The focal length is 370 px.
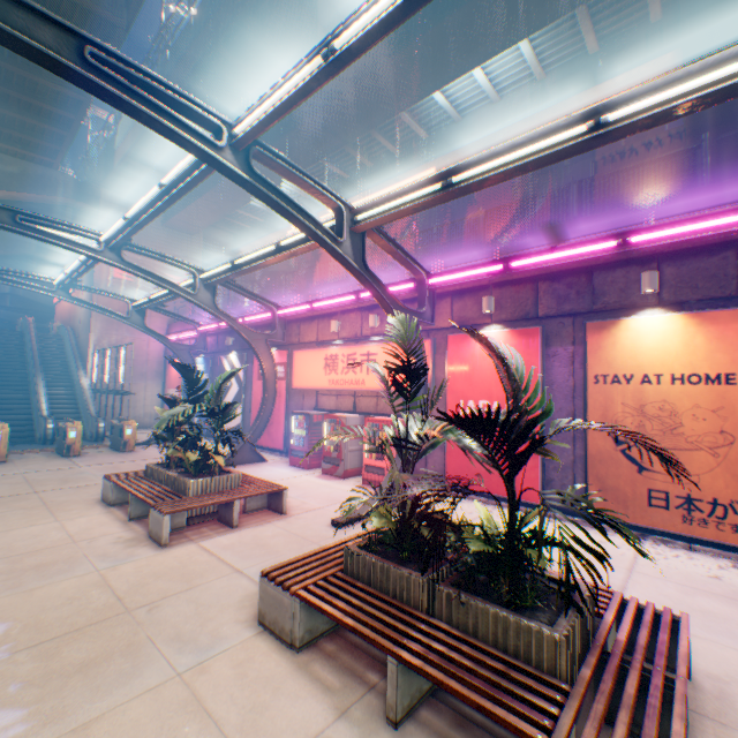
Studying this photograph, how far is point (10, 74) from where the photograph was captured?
15.3 metres

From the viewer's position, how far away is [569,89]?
1364 centimetres

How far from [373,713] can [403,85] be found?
54.6 ft

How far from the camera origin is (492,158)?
6.12 meters

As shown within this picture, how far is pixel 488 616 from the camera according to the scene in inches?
132

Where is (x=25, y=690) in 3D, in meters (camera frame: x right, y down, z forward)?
(-3.15, 2.95, 3.39)

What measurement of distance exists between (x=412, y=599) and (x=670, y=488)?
255 inches

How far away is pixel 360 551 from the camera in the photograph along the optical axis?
4.44 m

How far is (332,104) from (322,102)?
670mm

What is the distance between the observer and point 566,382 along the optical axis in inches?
346

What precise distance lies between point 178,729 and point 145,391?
25.3 m

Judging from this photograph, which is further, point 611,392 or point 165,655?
point 611,392

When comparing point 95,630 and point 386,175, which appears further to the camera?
point 386,175

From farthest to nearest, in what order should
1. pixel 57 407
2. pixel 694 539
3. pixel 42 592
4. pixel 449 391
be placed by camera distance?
pixel 57 407
pixel 449 391
pixel 694 539
pixel 42 592

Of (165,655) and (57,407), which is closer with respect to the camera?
(165,655)

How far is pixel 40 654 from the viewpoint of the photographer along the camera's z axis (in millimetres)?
3842

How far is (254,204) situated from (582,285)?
876 inches

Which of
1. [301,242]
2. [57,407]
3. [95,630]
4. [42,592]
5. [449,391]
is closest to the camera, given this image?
[95,630]

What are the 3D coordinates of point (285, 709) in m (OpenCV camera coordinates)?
(-0.74, 3.01, 3.26)

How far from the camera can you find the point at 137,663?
148 inches

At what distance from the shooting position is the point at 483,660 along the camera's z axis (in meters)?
3.09

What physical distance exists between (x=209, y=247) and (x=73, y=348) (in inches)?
452

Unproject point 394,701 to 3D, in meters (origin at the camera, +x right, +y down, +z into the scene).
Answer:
(0.22, 2.82, 3.13)
